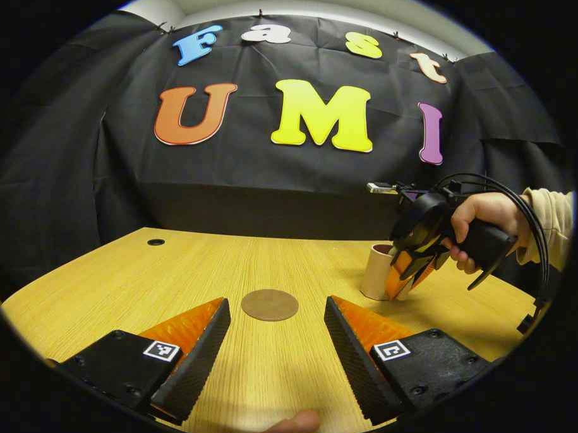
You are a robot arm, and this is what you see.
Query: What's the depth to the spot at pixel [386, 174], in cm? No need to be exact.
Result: 63 centimeters
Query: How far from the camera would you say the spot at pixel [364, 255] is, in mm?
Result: 520 millimeters
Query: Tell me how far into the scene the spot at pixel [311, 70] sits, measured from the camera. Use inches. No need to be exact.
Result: 22 inches
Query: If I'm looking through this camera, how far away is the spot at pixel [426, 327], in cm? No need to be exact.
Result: 20 centimeters
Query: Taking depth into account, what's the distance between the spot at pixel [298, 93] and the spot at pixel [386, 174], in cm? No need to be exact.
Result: 43 centimeters
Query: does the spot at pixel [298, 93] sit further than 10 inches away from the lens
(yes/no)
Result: Yes
